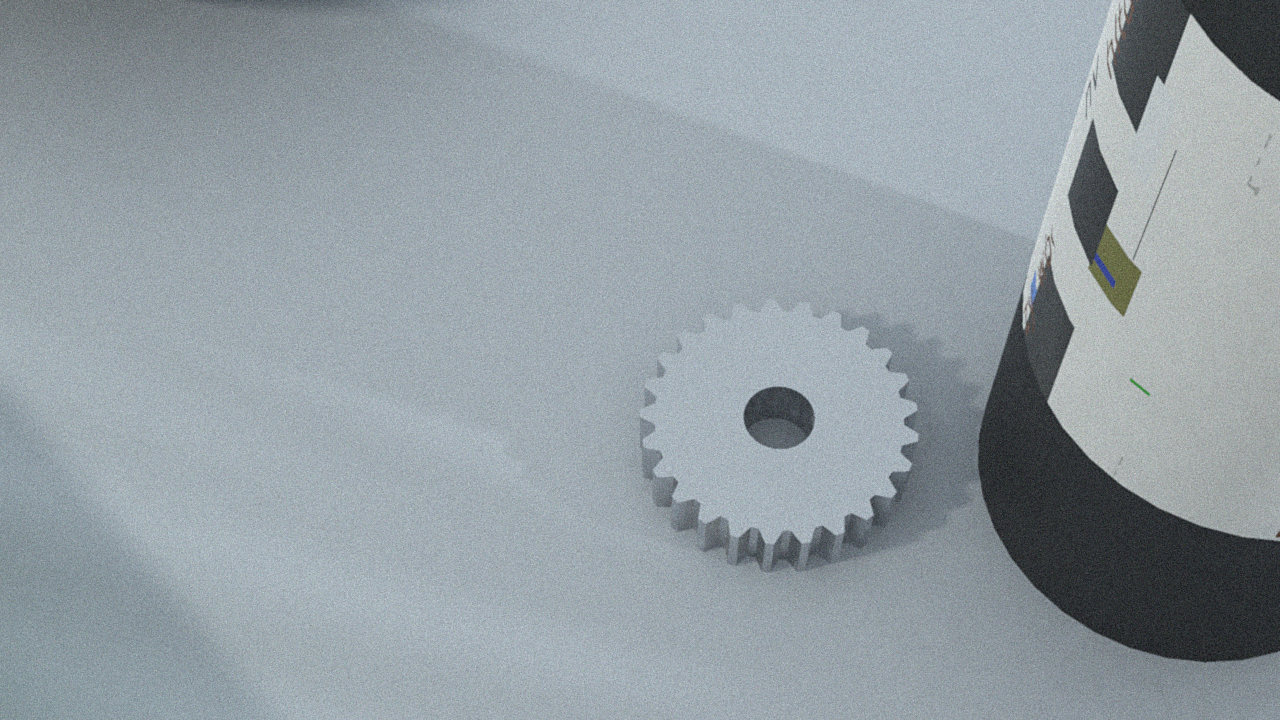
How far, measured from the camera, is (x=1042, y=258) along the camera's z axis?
242mm

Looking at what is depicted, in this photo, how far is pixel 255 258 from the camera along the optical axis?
30.8cm

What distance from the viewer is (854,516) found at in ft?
0.901

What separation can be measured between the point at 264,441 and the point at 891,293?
0.099m

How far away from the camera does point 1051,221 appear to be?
0.780 ft

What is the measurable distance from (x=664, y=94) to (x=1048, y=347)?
0.336ft

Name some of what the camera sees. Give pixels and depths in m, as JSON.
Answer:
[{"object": "gear", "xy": [761, 480], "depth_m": 0.277}]

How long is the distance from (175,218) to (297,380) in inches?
1.46

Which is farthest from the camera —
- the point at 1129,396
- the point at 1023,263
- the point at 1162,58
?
the point at 1023,263

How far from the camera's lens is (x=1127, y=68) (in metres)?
0.201

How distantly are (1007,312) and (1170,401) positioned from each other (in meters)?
0.080

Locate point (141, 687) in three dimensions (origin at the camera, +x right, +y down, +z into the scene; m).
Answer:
(-0.069, 0.045, 0.272)

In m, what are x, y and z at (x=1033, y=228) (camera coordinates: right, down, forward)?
(0.062, -0.021, 0.310)

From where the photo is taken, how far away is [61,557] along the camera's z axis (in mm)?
282

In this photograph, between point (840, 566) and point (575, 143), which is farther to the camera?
point (575, 143)

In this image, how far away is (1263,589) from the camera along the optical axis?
25.2cm

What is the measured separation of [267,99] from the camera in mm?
323

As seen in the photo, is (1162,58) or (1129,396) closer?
(1162,58)
